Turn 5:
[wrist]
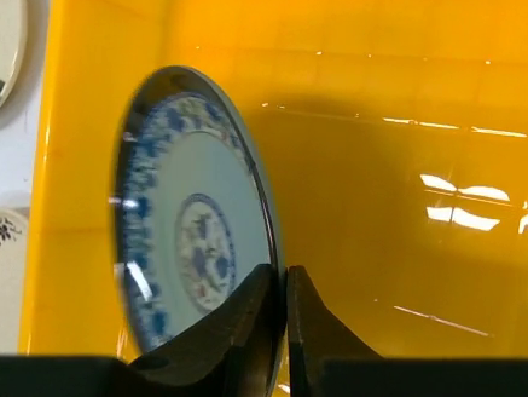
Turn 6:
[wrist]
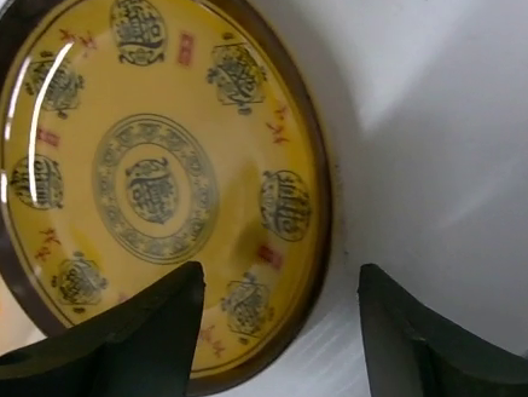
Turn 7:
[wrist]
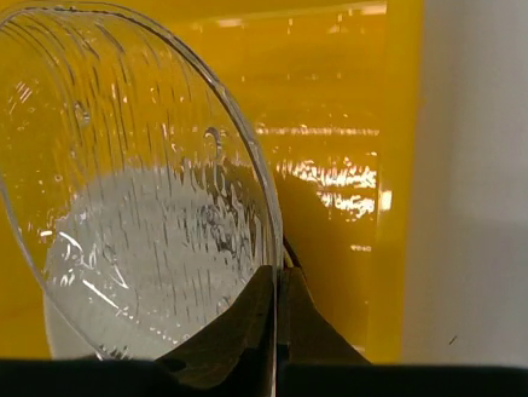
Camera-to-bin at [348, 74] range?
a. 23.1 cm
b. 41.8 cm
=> a
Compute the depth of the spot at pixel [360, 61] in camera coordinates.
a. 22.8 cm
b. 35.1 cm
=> a
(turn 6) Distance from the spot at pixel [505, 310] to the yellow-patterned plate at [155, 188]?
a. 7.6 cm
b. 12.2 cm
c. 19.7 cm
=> b
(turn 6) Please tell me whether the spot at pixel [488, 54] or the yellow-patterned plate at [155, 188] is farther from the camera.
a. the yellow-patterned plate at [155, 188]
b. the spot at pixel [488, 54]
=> a
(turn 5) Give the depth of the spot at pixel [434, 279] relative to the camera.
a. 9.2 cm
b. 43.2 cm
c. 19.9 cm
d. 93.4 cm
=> c
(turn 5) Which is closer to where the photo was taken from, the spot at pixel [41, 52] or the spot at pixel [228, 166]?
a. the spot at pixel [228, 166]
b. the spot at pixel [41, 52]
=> a
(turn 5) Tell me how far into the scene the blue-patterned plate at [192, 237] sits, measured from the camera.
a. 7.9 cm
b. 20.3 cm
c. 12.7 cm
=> b
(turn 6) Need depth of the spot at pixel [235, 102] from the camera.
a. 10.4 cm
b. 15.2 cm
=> b
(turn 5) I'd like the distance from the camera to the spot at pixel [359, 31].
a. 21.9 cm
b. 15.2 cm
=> a
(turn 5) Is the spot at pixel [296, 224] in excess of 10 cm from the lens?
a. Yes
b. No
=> a
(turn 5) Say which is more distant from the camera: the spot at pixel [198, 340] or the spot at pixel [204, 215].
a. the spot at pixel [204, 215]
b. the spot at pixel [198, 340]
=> a
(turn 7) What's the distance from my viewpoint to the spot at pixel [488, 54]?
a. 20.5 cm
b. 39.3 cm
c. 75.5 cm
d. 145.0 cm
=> a
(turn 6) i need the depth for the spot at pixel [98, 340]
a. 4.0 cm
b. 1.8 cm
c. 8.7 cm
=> c
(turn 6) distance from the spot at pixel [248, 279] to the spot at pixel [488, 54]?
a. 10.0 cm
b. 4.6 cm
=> a
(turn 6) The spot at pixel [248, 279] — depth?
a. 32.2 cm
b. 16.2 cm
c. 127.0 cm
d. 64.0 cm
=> b
